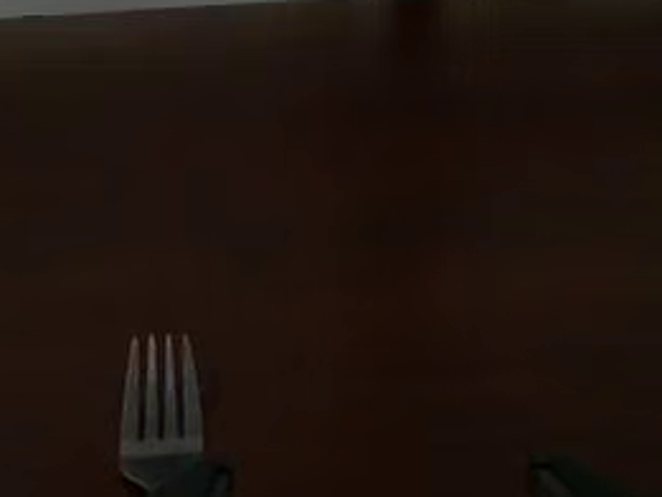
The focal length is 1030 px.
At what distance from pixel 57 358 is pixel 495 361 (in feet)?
0.453

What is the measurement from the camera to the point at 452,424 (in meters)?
0.289

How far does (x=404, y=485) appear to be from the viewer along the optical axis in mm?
263

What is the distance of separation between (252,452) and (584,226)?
0.602 ft

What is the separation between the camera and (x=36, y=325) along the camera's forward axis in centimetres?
33.8

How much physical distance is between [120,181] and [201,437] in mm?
190

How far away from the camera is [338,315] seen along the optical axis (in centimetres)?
34.3

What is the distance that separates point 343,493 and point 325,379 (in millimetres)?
54

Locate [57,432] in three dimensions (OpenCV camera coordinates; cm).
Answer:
(-7.8, 5.3, 28.6)

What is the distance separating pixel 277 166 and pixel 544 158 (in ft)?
0.380

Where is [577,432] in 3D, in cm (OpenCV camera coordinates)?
(6.9, 5.2, 28.9)

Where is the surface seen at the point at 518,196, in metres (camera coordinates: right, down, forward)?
(0.076, -0.020, 0.426)

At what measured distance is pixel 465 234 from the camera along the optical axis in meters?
0.397

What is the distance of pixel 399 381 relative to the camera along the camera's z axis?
30.8 centimetres

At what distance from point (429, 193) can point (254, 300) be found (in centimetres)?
11.1

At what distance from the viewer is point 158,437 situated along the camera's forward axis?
27.8 centimetres

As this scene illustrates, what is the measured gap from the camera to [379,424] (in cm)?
28.8

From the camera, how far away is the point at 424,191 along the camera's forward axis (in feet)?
1.416
